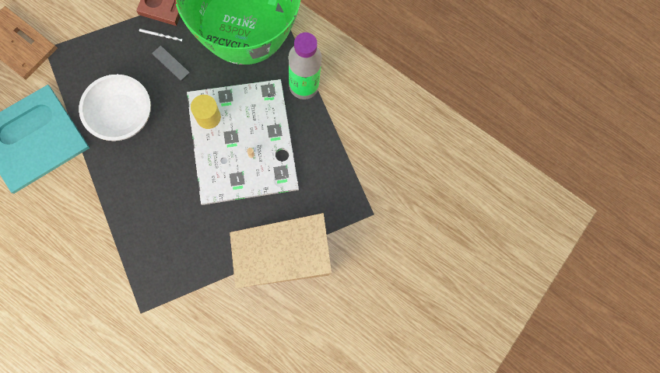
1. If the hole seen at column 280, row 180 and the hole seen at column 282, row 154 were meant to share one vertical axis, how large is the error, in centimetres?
4.0
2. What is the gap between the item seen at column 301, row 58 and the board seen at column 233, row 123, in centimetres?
1.1
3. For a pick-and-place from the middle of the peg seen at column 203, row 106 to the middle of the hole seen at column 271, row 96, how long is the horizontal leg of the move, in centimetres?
10.0
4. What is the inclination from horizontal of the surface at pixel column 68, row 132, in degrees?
0
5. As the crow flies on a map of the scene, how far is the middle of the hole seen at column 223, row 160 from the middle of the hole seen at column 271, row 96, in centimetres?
12.3
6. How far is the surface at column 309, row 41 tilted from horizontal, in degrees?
0
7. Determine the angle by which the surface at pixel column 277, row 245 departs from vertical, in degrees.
62
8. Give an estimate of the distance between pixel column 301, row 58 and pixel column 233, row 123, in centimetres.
16.2
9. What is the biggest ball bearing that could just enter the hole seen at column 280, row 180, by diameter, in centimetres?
2.0
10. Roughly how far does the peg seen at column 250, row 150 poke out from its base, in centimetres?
2.4
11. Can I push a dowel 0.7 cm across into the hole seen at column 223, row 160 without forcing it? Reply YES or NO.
YES
